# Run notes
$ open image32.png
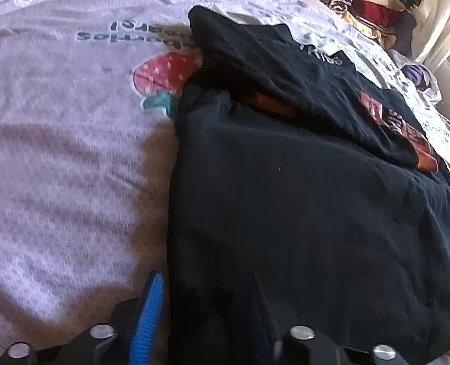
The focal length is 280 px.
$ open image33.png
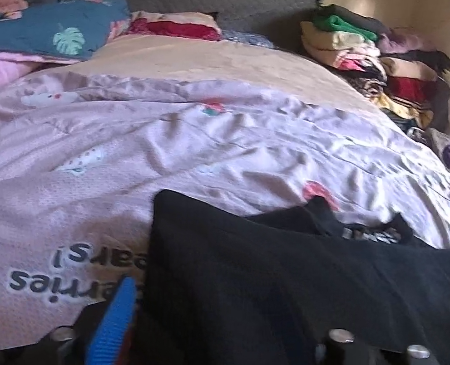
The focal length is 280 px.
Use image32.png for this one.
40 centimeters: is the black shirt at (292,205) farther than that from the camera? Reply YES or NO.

NO

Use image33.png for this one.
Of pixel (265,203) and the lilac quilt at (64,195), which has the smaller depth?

The lilac quilt at (64,195)

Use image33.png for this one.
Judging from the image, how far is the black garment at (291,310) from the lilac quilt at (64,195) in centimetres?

22.3 centimeters

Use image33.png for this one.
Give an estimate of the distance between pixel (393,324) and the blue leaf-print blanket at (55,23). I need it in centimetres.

96.9 centimeters

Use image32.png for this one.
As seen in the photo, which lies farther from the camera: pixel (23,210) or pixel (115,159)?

Pixel (115,159)

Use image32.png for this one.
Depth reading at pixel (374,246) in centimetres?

18.3 centimeters

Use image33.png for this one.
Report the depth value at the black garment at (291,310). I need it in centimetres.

17.2 centimeters

